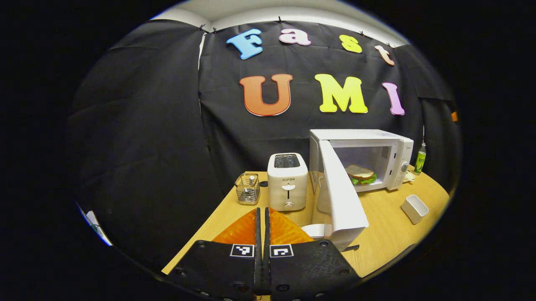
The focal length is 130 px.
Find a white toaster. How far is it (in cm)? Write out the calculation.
Location: (287, 167)
Opposite edges: (268, 182), (307, 180)
Span in the image = sqrt((307 - 268)**2 + (182 - 180)**2) = 39 px
Actual span ~ 11.0 cm
Distance from the camera = focal length * actual span / span in the image = 130 * 11.0 / 39 = 36.7 cm
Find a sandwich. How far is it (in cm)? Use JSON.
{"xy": [363, 177], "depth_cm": 37.6}
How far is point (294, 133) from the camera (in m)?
0.733
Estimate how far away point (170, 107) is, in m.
0.493
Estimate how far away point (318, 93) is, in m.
0.671
